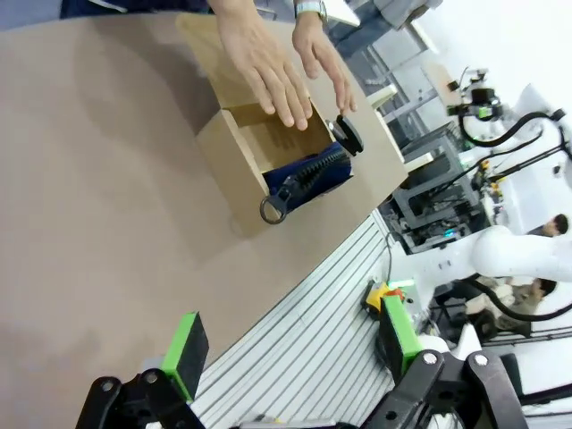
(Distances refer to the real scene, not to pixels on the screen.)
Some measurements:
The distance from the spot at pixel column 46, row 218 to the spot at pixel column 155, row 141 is 8.0 inches.
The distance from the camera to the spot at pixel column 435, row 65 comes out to 93.8 inches.
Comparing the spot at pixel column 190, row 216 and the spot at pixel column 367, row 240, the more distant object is the spot at pixel column 367, row 240.
